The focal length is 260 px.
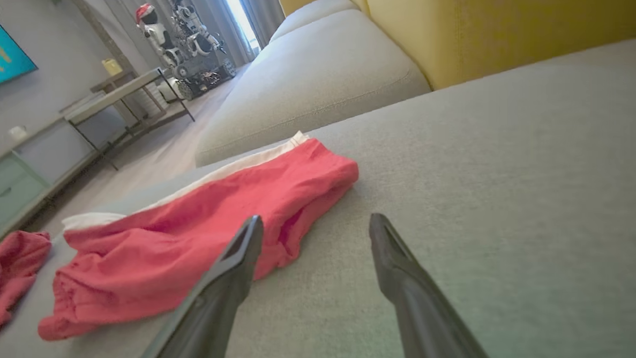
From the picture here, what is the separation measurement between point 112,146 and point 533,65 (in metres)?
3.012

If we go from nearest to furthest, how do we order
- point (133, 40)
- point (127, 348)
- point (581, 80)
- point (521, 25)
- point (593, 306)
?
1. point (593, 306)
2. point (127, 348)
3. point (581, 80)
4. point (521, 25)
5. point (133, 40)

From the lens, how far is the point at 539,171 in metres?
0.185

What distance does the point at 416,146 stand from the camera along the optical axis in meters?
0.255

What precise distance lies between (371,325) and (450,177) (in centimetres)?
12.9

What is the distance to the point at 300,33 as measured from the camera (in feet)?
3.933

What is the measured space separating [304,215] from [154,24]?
12.742ft

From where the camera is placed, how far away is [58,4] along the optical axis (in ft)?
8.467

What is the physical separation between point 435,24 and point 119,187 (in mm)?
1954

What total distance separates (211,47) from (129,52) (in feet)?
3.413

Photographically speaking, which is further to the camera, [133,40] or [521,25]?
[133,40]

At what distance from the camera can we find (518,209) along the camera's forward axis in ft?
0.547

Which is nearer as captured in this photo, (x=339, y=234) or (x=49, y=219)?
(x=339, y=234)

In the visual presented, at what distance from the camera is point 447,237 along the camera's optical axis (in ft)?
0.552

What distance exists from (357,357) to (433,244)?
0.271ft

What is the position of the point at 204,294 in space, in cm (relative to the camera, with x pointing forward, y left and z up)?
(6.9, 3.1, -3.2)

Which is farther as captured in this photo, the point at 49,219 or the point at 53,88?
the point at 53,88

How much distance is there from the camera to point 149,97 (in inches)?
115.47

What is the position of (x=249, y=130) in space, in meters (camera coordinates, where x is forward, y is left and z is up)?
(0.592, 0.151, 0.106)

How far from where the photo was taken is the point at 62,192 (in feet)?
7.087

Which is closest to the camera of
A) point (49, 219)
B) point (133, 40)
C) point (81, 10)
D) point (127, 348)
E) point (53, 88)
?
point (127, 348)

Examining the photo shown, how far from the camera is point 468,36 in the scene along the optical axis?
43.6 centimetres

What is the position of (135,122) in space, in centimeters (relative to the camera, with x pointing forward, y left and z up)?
(274.0, 190.1, 59.0)
